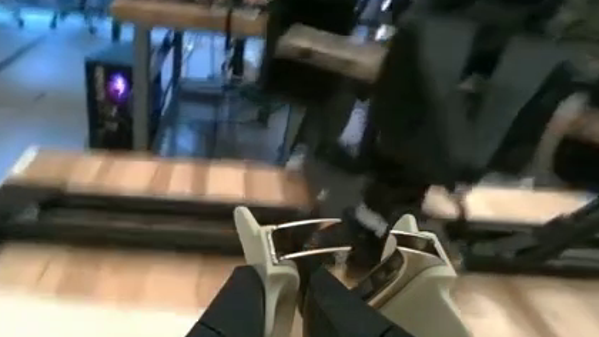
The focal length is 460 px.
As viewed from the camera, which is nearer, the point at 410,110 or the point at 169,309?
the point at 410,110

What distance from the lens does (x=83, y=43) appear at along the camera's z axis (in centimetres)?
362.9

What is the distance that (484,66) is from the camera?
0.202 meters

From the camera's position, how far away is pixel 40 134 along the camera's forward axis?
2194mm

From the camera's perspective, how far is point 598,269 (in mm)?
494

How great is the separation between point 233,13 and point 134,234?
1.199 metres

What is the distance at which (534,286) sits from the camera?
18.37 inches

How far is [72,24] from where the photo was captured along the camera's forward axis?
12.393ft

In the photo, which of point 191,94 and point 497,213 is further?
point 191,94

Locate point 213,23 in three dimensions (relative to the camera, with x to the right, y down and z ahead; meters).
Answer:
(-0.274, -0.452, 1.465)

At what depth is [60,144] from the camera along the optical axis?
213.5cm

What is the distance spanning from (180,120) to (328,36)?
2289 mm

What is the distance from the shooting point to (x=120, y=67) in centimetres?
199.0

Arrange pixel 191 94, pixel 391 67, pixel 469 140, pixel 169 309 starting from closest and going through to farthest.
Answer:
1. pixel 469 140
2. pixel 391 67
3. pixel 169 309
4. pixel 191 94

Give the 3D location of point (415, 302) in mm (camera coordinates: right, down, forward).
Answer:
(25, 29, 102)

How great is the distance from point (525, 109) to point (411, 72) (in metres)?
0.045

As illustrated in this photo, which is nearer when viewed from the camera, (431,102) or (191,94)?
(431,102)

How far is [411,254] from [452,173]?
5.8 cm

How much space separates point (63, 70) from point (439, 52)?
3380mm

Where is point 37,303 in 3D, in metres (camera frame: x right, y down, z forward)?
(-0.141, 0.073, 0.230)

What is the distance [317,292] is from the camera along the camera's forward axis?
89 millimetres

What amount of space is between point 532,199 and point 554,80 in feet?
1.636

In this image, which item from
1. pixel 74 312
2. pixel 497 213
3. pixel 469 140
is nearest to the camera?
pixel 469 140
